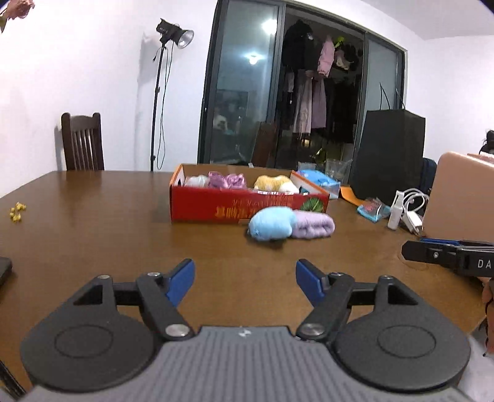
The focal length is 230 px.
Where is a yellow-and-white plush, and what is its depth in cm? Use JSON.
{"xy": [265, 183], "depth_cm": 60.5}
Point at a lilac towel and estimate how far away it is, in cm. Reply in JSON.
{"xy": [311, 225], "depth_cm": 42.1}
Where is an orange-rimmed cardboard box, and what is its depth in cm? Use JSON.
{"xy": [196, 204], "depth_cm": 42.2}
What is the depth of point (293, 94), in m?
3.136
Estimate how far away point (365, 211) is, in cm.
57.9
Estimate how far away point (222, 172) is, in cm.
63.7
